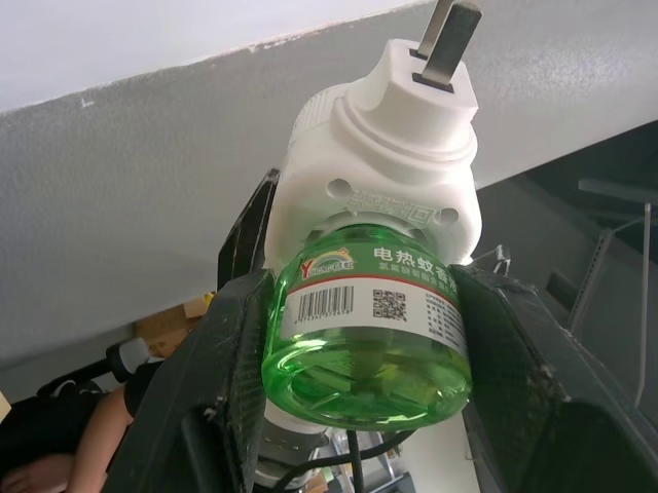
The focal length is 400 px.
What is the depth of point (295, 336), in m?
0.072
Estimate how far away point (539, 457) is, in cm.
6.3
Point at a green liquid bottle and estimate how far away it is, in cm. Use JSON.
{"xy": [366, 346], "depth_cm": 6.9}
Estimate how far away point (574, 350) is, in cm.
6.3
